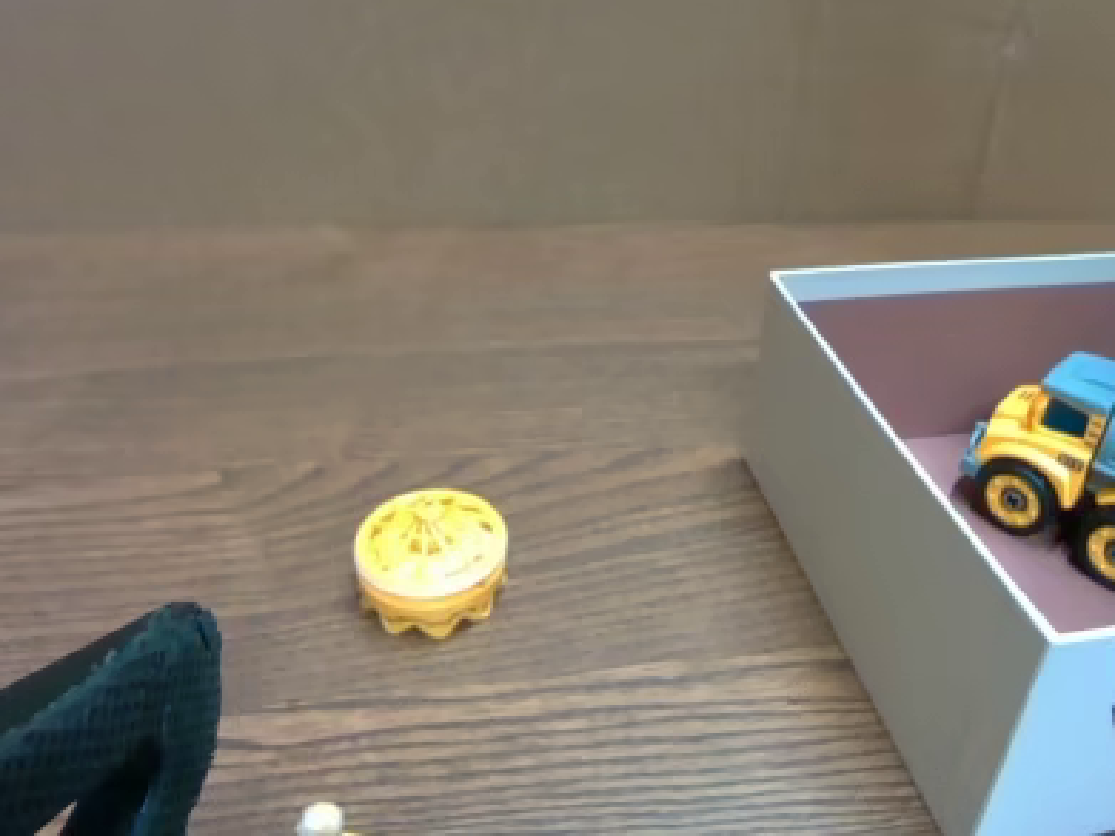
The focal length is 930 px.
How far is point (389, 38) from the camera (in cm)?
54.1
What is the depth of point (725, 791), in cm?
27.0
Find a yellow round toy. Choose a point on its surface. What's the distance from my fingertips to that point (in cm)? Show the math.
Where the fingertips would meet: pixel (666, 654), depth ~ 9.5 cm
Yellow round toy: pixel (434, 534), depth ~ 31.8 cm
Ahead = object depth - fingertip depth = 31.8 - 9.5 = 22.3 cm
Right of the fingertips ~ -8.2 cm
Down from the fingertips ~ 3.8 cm
Distance = sqrt(ahead**2 + right**2 + down**2) = sqrt(22.3**2 + (-8.2)**2 + 3.8**2) = 24.1 cm
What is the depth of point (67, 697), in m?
0.071
